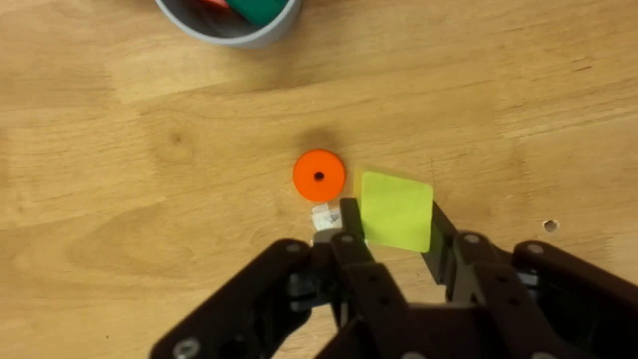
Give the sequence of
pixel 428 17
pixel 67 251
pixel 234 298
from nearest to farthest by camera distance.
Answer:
1. pixel 234 298
2. pixel 428 17
3. pixel 67 251

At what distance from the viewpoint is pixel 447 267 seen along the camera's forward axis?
0.133 metres

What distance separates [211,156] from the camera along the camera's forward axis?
0.274m

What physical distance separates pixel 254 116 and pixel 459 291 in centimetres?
19.4

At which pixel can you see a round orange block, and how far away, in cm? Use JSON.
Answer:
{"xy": [319, 185], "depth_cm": 26.2}

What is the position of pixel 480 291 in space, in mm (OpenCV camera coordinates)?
(41, 28, 93)

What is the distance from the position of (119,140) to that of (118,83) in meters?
0.042

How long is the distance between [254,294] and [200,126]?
20.0 cm

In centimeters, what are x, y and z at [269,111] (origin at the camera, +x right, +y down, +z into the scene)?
(-3.7, -5.1, 26.5)

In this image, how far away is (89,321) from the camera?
30.7 cm

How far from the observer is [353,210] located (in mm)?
151

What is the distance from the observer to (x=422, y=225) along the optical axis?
147 mm

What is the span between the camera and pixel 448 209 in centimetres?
27.3

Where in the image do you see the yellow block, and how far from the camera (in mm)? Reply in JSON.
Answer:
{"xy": [397, 212], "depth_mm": 147}

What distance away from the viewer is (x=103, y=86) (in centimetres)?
26.7

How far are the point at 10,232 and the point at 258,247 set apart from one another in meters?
0.201

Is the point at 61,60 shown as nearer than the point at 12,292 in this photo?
Yes

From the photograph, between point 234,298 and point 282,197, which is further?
point 282,197

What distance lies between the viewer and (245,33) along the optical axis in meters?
0.252
